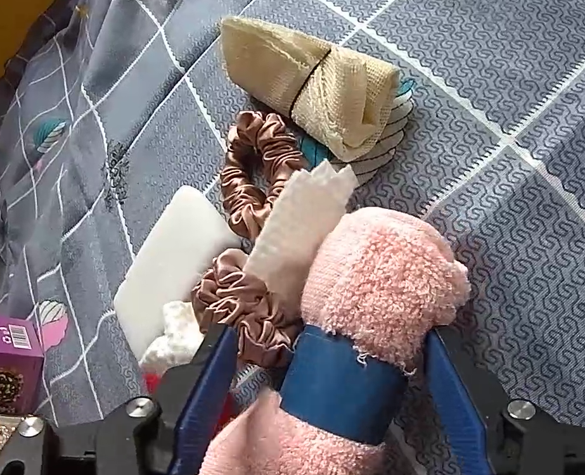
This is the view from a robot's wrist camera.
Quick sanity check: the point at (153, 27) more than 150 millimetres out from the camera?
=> Yes.
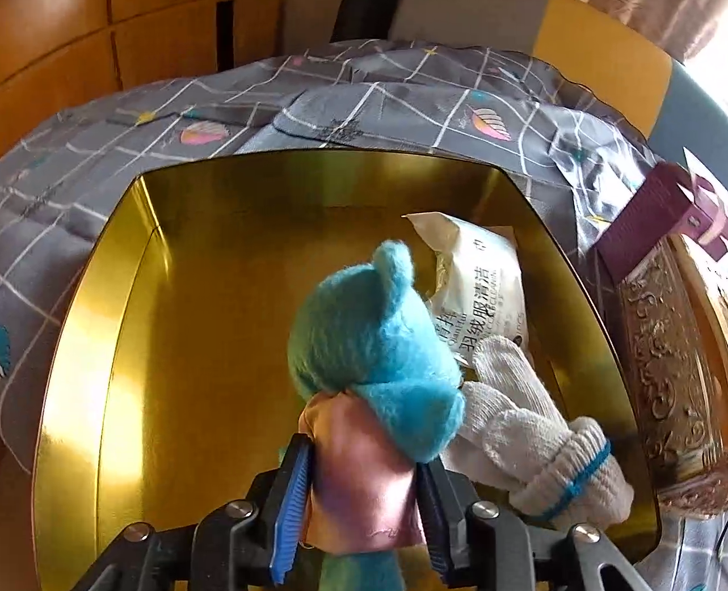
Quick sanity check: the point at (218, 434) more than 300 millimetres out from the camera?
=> No.
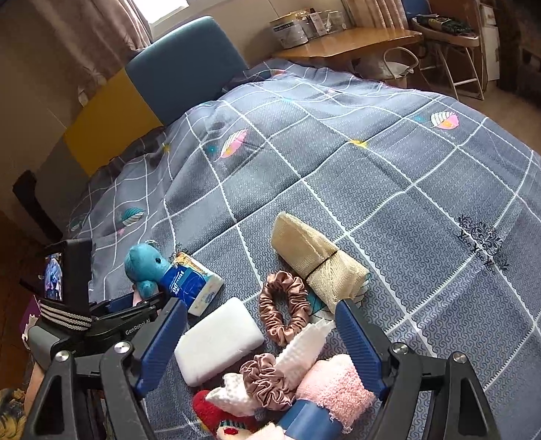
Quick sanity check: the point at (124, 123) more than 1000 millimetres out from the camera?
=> No.
